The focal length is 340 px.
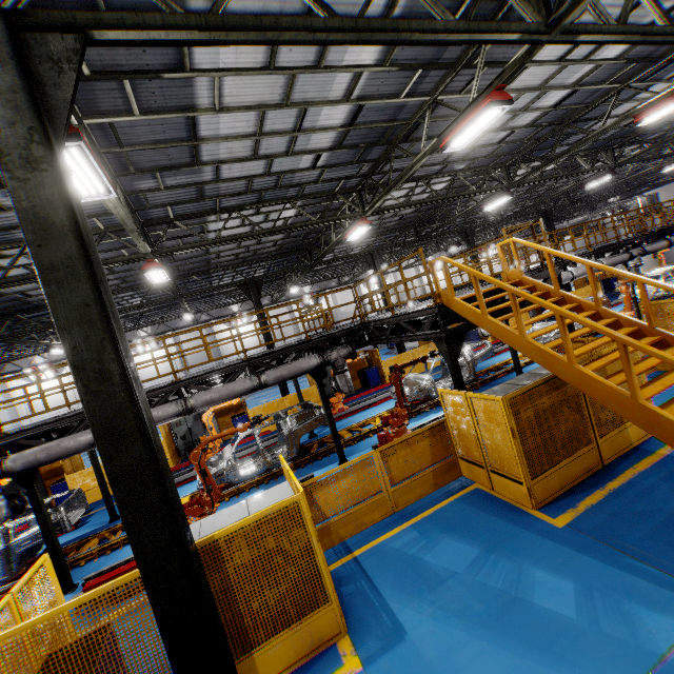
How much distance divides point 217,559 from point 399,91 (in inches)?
385

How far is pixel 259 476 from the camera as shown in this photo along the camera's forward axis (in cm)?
1138

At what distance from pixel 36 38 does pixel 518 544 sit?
29.8ft

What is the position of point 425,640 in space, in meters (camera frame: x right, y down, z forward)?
(1.21, 4.13, 4.58)

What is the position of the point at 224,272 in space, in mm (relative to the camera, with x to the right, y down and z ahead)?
(-6100, -3522, 18328)

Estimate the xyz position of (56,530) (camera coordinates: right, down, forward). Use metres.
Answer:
(-7.71, 5.31, 9.26)

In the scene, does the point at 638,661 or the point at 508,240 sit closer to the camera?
the point at 638,661

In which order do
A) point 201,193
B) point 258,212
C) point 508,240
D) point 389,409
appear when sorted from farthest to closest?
point 389,409, point 258,212, point 201,193, point 508,240

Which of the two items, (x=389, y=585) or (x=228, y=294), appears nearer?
(x=389, y=585)

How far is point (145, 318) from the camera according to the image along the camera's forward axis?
26844mm

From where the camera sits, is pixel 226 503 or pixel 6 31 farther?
pixel 226 503

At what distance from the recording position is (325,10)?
14.2 ft

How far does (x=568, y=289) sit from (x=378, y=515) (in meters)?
27.0

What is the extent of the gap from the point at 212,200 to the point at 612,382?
35.4 feet

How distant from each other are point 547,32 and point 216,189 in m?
8.17

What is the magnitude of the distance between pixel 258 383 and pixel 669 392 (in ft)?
37.2

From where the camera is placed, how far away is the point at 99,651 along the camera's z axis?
4.06 meters

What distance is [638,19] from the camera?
7855 millimetres

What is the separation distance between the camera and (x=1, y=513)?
25.2ft

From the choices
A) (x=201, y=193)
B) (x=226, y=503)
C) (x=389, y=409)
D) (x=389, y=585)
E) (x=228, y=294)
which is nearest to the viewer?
(x=389, y=585)

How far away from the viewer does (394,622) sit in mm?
4977

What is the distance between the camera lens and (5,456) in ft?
25.8

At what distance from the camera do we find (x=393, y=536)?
684 centimetres
